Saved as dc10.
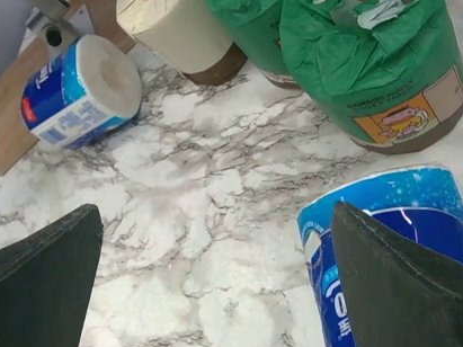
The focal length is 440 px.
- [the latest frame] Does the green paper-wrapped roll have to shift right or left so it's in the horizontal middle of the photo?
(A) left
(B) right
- (A)
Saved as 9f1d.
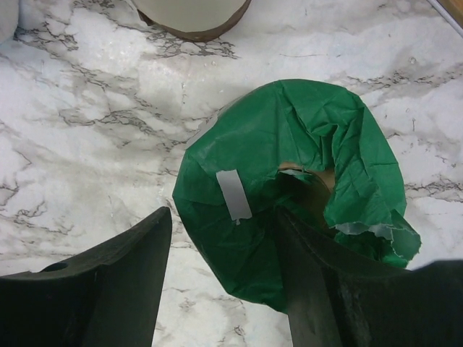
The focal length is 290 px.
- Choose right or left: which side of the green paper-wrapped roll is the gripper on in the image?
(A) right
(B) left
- (B)
